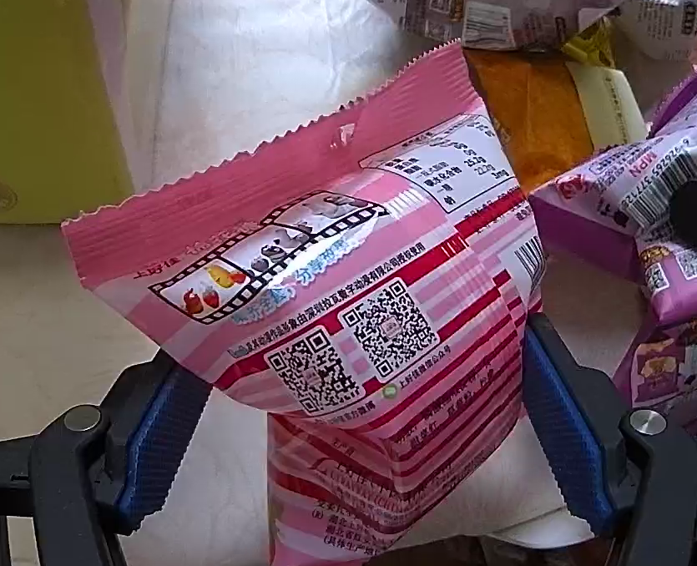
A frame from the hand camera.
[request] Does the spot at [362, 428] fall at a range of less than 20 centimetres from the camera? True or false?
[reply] True
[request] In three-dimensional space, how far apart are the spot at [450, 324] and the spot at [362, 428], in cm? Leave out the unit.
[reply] 3
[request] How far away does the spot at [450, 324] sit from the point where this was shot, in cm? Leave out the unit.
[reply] 10
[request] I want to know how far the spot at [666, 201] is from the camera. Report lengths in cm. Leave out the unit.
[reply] 13
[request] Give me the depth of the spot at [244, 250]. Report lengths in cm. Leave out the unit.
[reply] 9
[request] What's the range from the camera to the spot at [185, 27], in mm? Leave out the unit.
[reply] 247
